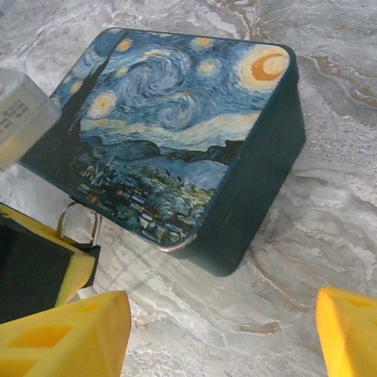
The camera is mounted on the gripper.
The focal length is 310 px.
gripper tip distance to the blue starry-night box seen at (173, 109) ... 0.120 metres
